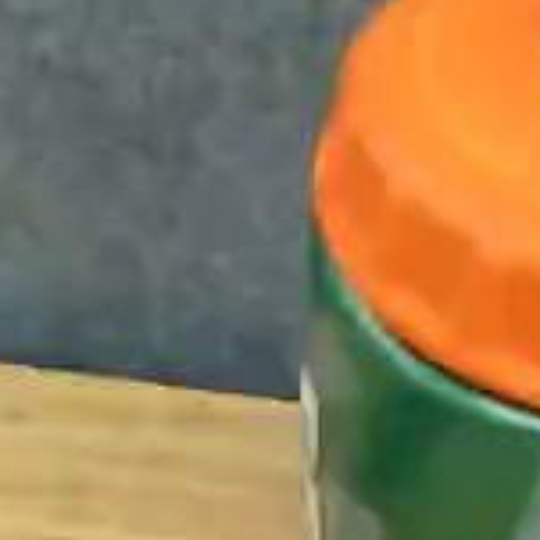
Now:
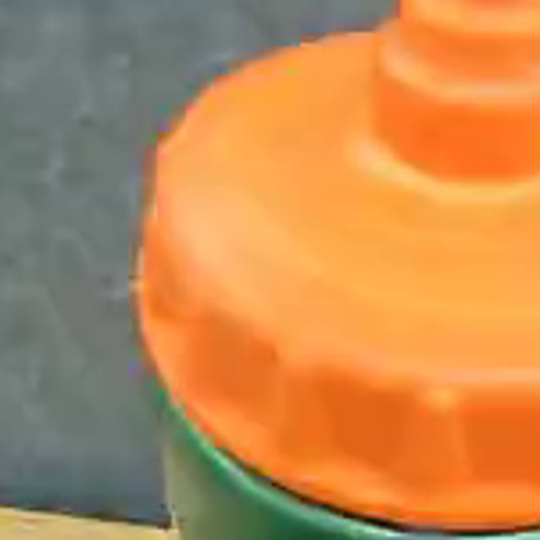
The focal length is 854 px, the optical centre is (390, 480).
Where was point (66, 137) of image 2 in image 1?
out of view
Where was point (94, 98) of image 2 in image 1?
out of view
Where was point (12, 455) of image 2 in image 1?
out of view
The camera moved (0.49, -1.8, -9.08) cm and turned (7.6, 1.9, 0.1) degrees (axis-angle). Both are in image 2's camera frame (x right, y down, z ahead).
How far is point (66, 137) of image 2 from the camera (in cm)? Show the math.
Same point in image 1: out of view, so can't triangulate
Estimated depth ≈ 29.9 cm
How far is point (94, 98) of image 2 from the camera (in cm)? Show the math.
Same point in image 1: out of view, so can't triangulate
Estimated depth ≈ 28.8 cm
